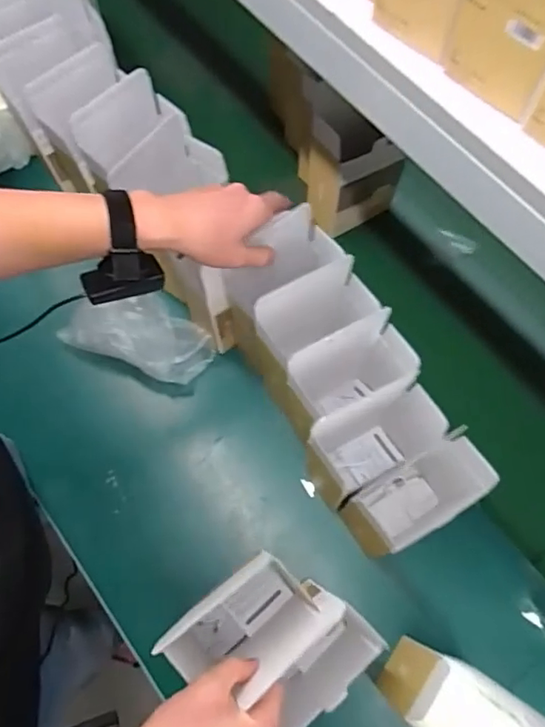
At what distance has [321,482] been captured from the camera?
0.72 meters

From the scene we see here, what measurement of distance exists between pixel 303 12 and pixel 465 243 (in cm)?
51.5

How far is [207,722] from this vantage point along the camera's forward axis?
40.2 centimetres

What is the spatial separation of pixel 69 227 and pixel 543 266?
0.35 meters

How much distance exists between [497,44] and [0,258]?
37.3 cm

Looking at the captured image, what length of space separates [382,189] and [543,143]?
1.550 feet

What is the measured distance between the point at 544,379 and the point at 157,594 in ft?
1.92

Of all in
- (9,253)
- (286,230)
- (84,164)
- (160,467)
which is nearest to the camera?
(9,253)

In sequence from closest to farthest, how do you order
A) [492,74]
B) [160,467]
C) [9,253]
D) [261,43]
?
[492,74] → [9,253] → [160,467] → [261,43]

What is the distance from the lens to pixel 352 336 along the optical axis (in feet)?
1.83

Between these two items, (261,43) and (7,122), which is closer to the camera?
(7,122)

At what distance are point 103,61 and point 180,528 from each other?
23.13 inches

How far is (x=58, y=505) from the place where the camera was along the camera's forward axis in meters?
0.71

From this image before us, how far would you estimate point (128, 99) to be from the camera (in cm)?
65.9

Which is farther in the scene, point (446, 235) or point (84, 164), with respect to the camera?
point (446, 235)

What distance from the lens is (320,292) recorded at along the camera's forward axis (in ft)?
1.92

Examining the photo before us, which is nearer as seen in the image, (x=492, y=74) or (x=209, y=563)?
(x=492, y=74)

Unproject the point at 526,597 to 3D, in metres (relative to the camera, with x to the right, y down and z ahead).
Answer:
(0.308, 0.283, 0.669)

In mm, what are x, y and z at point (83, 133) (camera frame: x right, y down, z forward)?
(-223, -271, 652)

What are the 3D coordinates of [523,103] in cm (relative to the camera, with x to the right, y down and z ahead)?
(15.3, -15.8, 33.7)

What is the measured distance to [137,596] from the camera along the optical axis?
0.69m

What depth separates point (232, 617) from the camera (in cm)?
61.7

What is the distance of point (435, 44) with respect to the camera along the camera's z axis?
357mm
